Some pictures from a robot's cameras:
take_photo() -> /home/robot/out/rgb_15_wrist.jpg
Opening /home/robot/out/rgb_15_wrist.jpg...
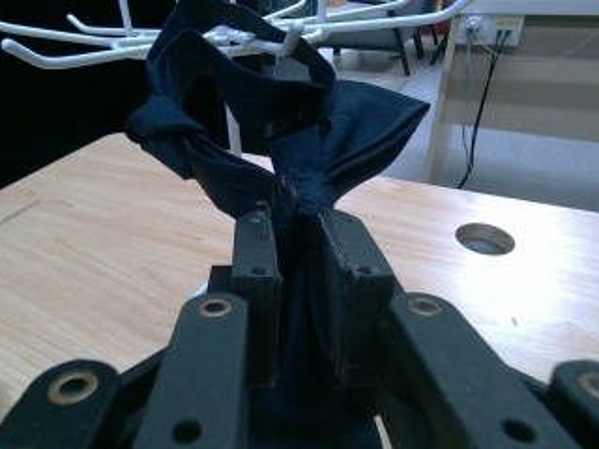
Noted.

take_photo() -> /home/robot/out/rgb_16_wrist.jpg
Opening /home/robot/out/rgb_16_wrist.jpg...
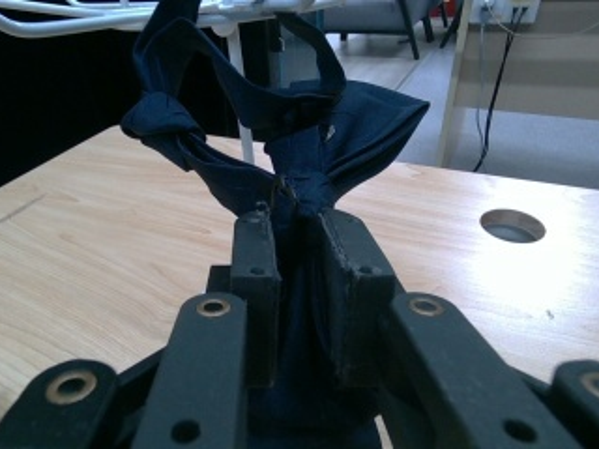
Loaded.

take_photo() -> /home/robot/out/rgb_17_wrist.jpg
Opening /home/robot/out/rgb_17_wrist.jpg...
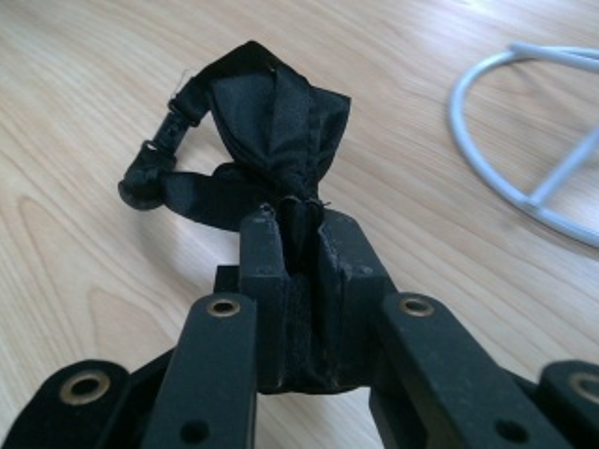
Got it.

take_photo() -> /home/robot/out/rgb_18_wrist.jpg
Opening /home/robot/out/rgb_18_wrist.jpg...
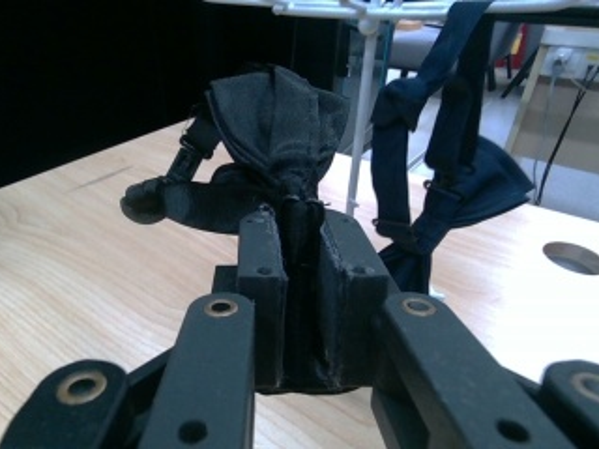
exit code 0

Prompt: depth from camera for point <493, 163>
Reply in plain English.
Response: Point <493, 163> lies at roughly 220 mm from the camera.

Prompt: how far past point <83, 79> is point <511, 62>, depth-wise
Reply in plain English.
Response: In this image, point <511, 62> is behind point <83, 79> by roughly 2649 mm.

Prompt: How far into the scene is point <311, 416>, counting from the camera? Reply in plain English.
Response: From the lens, point <311, 416> is about 236 mm away.

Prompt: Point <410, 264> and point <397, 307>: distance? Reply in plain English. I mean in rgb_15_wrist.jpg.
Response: Straight-line distance, point <410, 264> to point <397, 307>: 298 mm.

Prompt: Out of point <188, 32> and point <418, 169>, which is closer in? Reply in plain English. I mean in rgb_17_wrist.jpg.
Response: Between point <188, 32> and point <418, 169>, the one that comes first in depth is point <418, 169>.

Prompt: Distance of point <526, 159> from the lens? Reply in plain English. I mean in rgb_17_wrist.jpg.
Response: Point <526, 159> lies at roughly 190 mm from the camera.

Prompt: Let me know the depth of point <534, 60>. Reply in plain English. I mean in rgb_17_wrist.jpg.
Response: The range from the camera to point <534, 60> is 233 mm.

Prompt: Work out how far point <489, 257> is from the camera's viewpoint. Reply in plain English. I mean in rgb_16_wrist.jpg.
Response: Point <489, 257> is at a depth of 335 mm.

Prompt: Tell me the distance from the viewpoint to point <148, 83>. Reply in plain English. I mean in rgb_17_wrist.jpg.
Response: Point <148, 83> has a depth from the camera of 209 mm.

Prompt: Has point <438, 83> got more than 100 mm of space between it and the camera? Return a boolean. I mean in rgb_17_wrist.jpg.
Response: True

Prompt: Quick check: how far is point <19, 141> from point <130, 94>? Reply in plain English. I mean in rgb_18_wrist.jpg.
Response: As the crow flies, point <19, 141> to point <130, 94> is 362 mm.

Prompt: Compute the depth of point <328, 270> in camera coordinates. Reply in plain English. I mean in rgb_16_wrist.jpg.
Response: Point <328, 270> lies at roughly 88 mm from the camera.

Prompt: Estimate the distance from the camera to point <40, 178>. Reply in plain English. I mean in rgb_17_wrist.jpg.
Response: The camera is separated from point <40, 178> by 167 mm.

